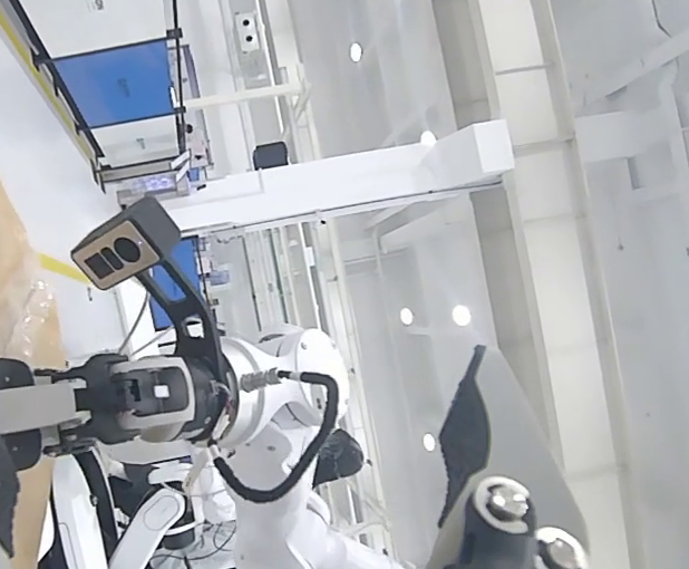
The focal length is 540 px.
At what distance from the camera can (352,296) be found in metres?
7.484

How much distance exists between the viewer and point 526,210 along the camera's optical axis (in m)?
6.797

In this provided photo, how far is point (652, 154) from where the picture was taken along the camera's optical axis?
616.7 cm

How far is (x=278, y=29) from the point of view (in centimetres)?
731.2

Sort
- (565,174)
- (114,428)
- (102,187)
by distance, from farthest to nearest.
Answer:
1. (565,174)
2. (102,187)
3. (114,428)

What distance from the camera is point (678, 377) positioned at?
6.165 meters

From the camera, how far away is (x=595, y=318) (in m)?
6.889

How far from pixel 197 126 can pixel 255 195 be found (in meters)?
1.143

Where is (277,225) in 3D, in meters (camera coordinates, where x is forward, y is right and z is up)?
(7.053, -0.867, 0.766)

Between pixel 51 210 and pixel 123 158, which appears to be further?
pixel 123 158

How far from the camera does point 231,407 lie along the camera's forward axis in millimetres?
338

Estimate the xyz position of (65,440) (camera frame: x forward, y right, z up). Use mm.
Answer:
(258, -148, -84)

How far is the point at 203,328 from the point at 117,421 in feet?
0.322

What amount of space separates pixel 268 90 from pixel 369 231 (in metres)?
2.284

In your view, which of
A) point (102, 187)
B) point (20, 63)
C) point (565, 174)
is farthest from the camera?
point (565, 174)

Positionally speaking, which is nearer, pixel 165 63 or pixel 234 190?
pixel 165 63

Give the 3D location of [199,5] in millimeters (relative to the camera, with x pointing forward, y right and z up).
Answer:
(6431, -1736, 3401)

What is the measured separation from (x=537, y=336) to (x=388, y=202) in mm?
2344

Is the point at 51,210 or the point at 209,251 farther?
the point at 209,251

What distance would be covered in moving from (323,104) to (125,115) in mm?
3180

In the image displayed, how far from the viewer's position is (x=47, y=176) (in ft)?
11.547

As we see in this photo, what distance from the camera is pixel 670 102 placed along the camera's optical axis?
5779 millimetres

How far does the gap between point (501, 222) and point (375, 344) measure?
214.4 centimetres
